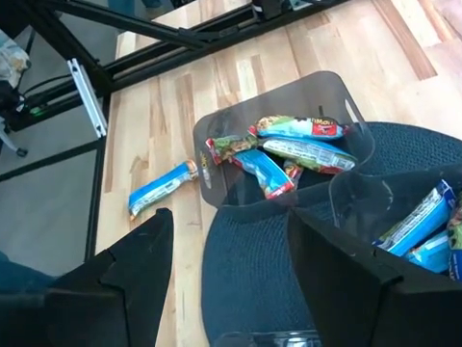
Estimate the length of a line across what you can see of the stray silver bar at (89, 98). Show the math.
Real size ≈ 15.4 cm
Edge pixels: (72, 58), (105, 136)
Size in the image = √((105 - 72)² + (136 - 58)²) = 85 px
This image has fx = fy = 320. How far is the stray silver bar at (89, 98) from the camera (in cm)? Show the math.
Distance from the camera = focal length × real size / size in the image = 320 × 15.4 / 85 = 58.0 cm
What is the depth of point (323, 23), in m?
0.526
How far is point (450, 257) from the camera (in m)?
0.287
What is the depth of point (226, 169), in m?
0.462
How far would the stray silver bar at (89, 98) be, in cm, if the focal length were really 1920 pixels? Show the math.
Distance from the camera = focal length × real size / size in the image = 1920 × 15.4 / 85 = 347.9 cm
